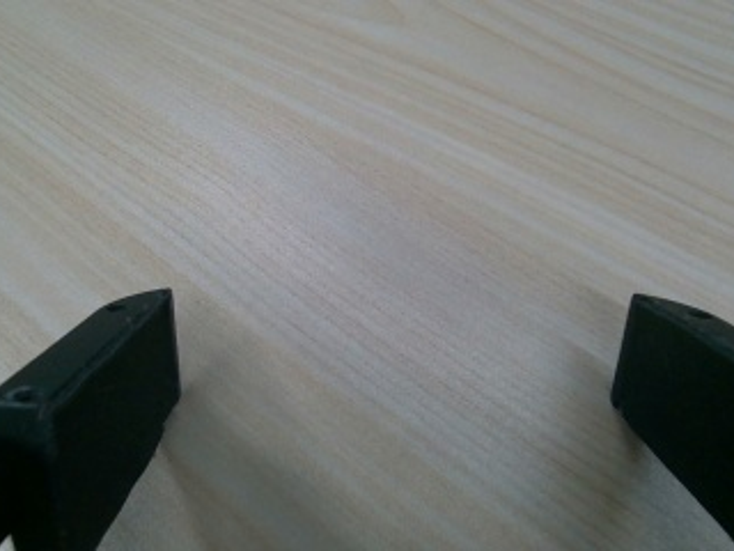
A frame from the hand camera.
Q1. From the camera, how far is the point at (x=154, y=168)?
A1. ~12.4cm

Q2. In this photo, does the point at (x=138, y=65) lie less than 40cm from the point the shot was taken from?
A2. yes

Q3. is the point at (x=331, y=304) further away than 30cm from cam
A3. no

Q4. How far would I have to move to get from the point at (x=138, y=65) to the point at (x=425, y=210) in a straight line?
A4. ~9.5cm

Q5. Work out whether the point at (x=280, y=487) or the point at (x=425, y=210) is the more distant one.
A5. the point at (x=425, y=210)

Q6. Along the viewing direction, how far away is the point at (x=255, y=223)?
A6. ~11.8cm

